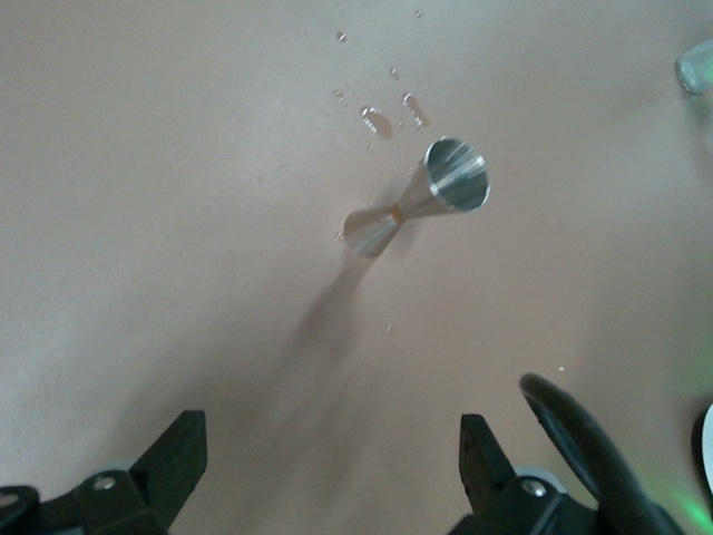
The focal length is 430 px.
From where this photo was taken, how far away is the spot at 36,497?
4.0 inches
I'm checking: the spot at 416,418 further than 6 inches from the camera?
yes
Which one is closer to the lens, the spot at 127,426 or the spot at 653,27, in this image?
the spot at 127,426
